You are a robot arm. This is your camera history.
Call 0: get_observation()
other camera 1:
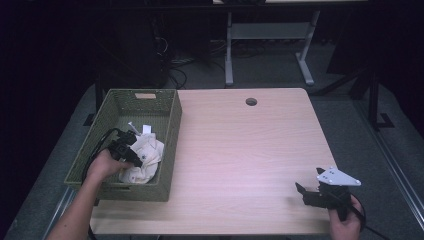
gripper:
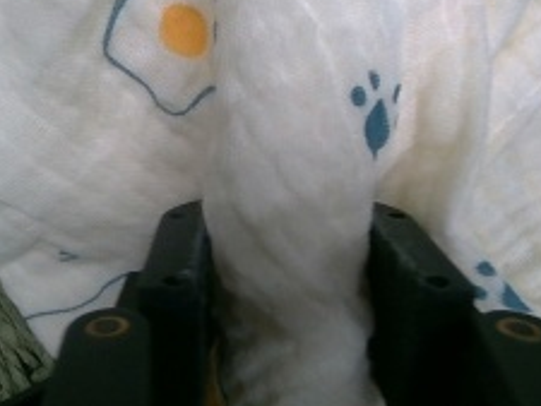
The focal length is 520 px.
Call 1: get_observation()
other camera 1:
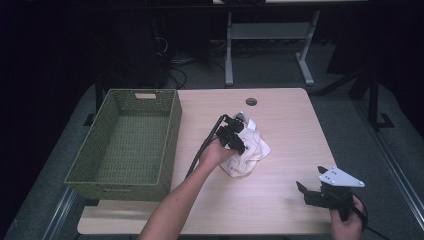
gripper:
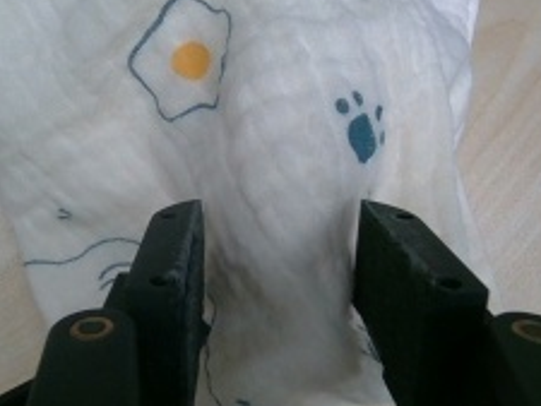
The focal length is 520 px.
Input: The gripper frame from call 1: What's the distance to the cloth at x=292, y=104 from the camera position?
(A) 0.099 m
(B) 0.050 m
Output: (A)
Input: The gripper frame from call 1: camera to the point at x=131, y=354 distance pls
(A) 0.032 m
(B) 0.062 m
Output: (B)
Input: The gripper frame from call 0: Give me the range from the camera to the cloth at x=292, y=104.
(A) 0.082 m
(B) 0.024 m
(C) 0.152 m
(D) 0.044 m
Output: (A)
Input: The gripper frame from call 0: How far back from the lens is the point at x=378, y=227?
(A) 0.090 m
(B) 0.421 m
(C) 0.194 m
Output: (A)
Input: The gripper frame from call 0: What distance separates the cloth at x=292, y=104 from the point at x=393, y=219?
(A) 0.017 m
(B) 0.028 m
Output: (B)
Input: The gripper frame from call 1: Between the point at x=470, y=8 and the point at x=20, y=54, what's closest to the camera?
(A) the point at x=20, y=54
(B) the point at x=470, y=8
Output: (A)
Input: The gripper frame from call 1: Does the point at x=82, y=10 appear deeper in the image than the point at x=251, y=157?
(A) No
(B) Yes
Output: (B)
